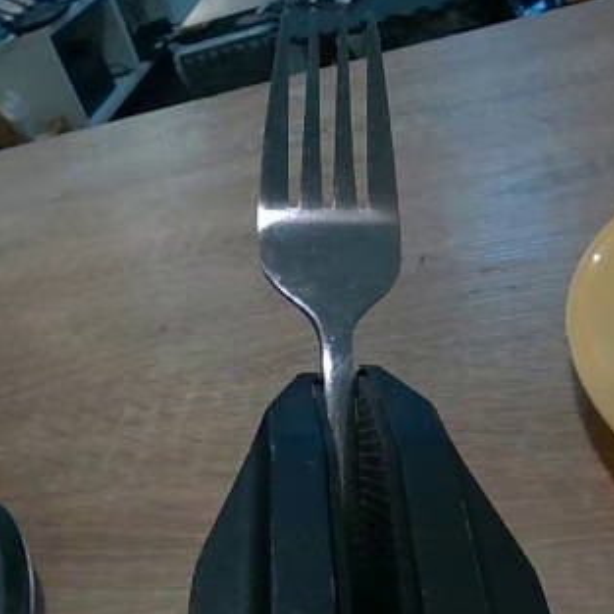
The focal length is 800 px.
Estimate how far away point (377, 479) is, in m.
0.078
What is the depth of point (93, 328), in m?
0.364
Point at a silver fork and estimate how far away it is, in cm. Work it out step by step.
Pixel: (330, 250)
Edges: (259, 243), (399, 243)
Apparent size = 399 - 259 = 140 px
Physical size: about 2.3 cm
Distance = focal length * physical size / apparent size = 800 * 2.3 / 140 = 13.1 cm
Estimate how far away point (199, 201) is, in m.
0.443
